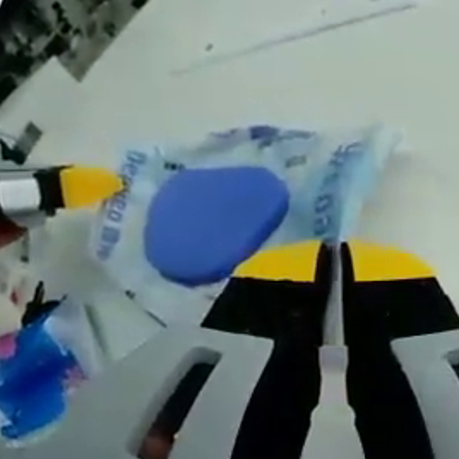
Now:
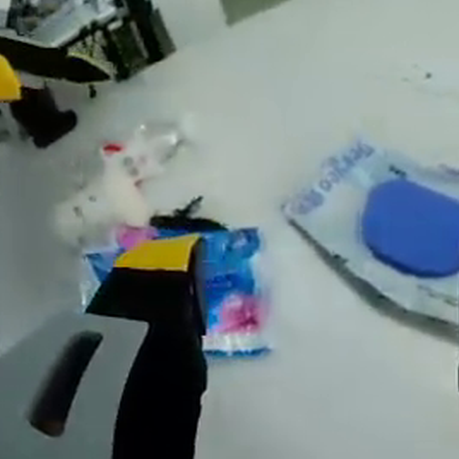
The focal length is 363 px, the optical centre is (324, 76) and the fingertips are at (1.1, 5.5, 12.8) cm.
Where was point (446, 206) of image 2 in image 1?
[224, 180]
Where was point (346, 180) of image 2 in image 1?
[131, 201]
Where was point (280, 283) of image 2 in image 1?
[95, 344]
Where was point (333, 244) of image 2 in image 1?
[127, 279]
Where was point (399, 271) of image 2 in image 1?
[187, 285]
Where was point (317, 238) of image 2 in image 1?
[117, 279]
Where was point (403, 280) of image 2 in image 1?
[191, 294]
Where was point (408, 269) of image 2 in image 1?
[193, 280]
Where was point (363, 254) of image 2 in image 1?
[152, 279]
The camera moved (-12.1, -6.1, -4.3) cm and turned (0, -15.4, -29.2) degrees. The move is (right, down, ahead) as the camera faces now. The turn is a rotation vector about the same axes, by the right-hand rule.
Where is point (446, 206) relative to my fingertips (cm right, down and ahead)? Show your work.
Same point in image 1: (224, 180)
Lens distortion: too large to triangulate
Depth ≈ 25.2 cm
Right of the camera ≈ 9.2 cm
Down from the camera ≈ 9.9 cm
From the fingertips = (right, down, depth) - fingertips = (9.2, 9.9, 25.2) - (1.1, 5.5, 12.8) = (8.1, 4.4, 12.4) cm
Between the fingers? no
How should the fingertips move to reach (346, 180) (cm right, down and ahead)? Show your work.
Same point in image 1: (131, 201)
Lens distortion: too large to triangulate
Depth ≈ 30.1 cm
Right of the camera ≈ 1.9 cm
Down from the camera ≈ 8.9 cm
From the fingertips = (right, down, depth) - fingertips = (1.9, 8.9, 30.1) - (1.1, 5.5, 12.8) = (0.8, 3.4, 17.3) cm
Between the fingers? no
